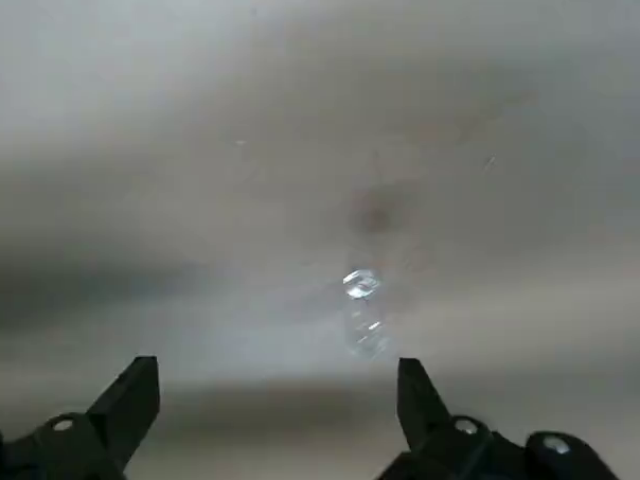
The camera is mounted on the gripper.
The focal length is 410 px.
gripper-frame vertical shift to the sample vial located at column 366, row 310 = 1.7 inches down
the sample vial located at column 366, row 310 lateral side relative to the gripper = right
